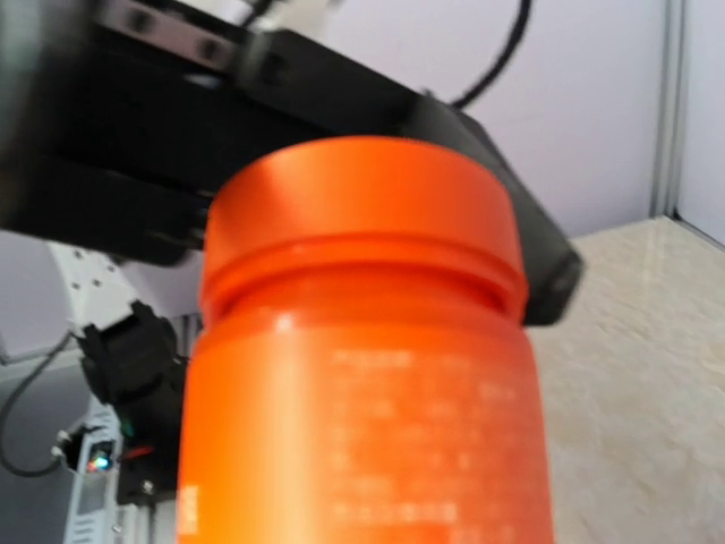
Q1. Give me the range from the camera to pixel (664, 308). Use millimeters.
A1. 634

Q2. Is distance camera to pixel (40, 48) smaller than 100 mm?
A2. yes

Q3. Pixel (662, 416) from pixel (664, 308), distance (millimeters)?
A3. 183

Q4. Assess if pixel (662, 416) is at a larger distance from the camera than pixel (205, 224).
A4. yes

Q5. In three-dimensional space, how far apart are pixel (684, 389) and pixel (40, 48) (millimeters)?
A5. 602

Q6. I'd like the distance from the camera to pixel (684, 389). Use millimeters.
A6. 519

